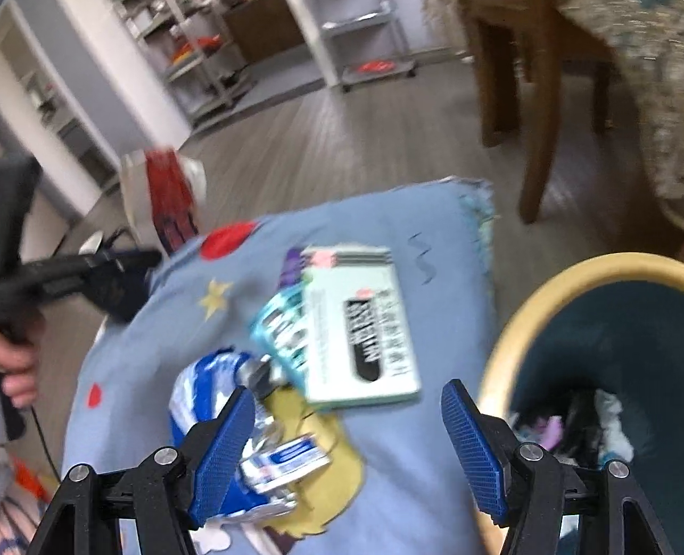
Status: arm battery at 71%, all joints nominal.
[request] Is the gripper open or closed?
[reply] The gripper is open.
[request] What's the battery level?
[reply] 71%
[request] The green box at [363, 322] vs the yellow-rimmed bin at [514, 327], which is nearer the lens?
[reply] The yellow-rimmed bin
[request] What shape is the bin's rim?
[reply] The bin's rim is round.
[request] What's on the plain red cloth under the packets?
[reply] The cloth is blue and patterned, not plain red.
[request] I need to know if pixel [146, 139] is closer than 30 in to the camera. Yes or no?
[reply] No
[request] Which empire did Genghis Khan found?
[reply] Genghis Khan founded the Mongol Empire.
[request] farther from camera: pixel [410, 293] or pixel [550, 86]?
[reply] Pixel [550, 86]
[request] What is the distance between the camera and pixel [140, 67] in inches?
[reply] Approx. 59.5 in
